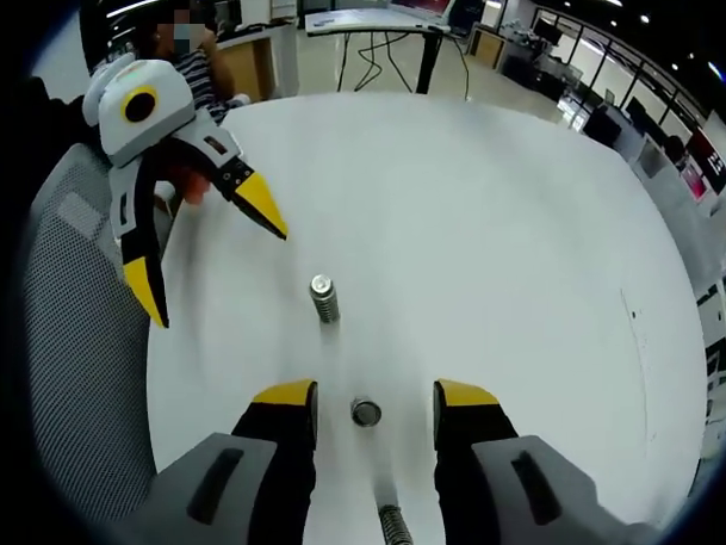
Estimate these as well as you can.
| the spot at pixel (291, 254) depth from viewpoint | 0.221 metres |
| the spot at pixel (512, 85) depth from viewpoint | 2.620 metres |
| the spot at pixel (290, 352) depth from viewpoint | 0.180 metres |
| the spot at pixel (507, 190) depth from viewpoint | 0.278 metres |
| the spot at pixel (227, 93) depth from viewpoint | 0.677 metres |
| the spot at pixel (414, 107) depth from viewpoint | 0.369 metres |
